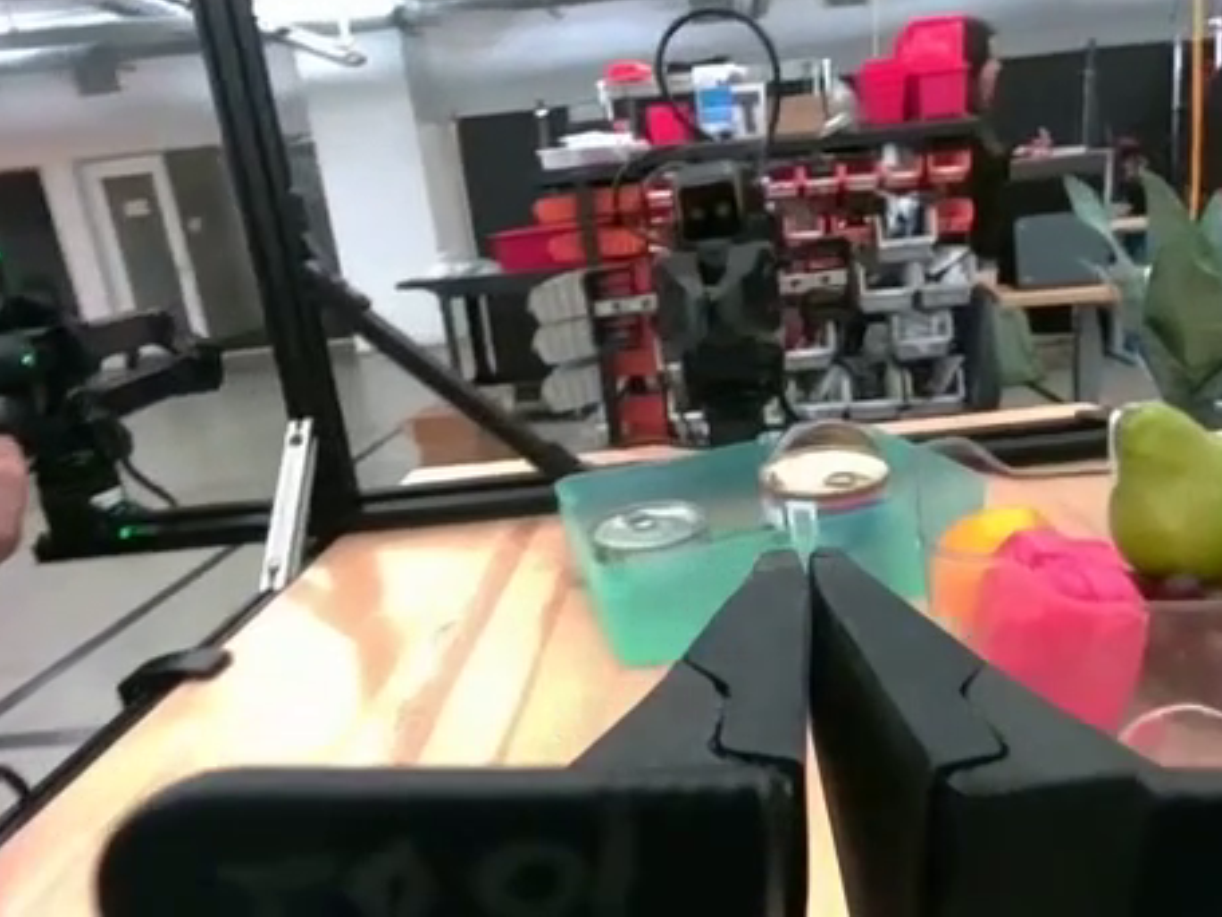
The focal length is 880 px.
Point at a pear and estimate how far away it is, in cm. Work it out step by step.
Location: (1196, 500)
Edges: (1191, 576), (1202, 427)
Size in the image = √((1202 − 1191)² + (576 − 427)²) = 149 px
Actual size ≈ 7.1 cm
Depth = focal length × actual size / size in the image = 880 × 7.1 / 149 = 41.9 cm
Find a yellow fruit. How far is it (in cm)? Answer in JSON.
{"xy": [963, 559], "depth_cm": 39.4}
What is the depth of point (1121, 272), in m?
0.583
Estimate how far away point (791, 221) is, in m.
2.225
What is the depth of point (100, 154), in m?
4.443
